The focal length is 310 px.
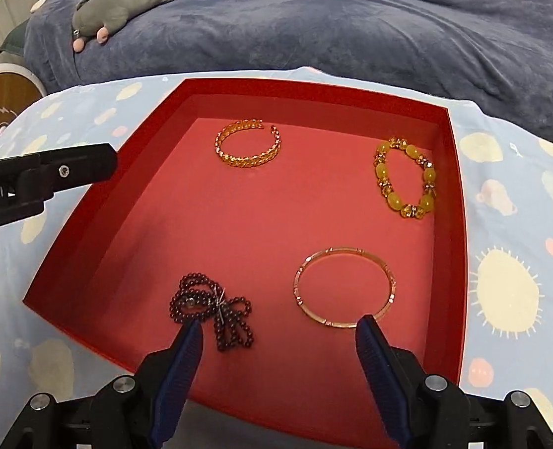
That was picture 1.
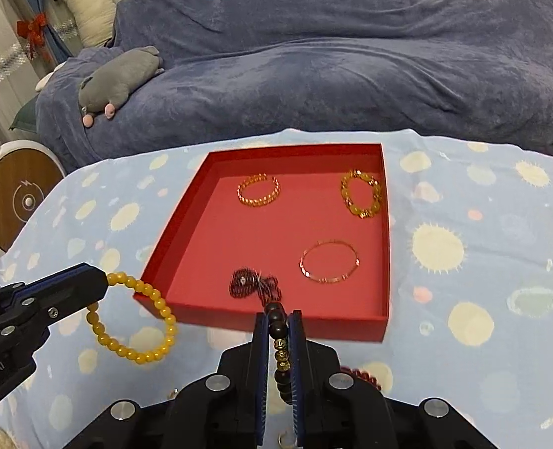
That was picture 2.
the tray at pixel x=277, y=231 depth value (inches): 14.3
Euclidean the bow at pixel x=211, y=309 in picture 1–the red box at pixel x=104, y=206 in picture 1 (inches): 4.5
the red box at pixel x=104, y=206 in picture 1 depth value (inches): 8.1
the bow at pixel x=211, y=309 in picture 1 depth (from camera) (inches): 6.9
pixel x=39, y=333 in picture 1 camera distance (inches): 7.0
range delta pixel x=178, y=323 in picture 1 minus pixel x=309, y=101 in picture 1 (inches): -2.9
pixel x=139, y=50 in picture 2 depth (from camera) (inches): 45.3
